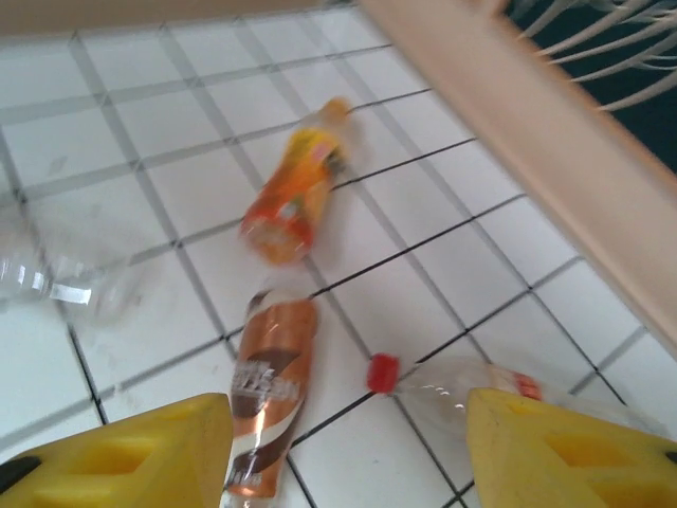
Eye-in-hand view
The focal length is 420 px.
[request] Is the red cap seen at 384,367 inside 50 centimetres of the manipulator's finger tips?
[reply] yes
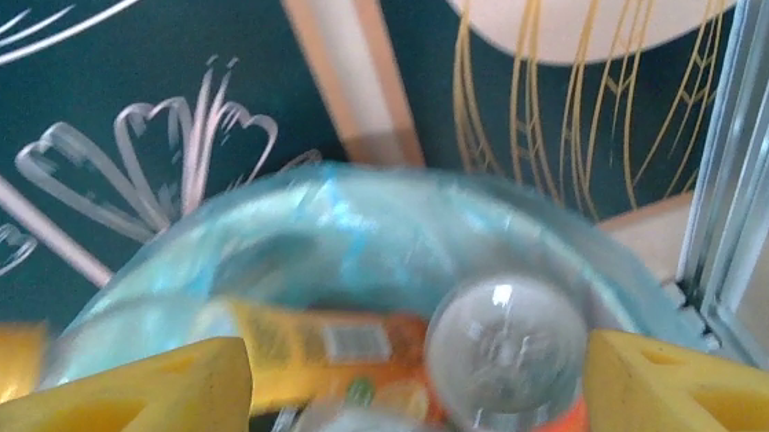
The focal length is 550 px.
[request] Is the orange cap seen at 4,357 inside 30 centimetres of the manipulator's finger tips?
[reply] yes
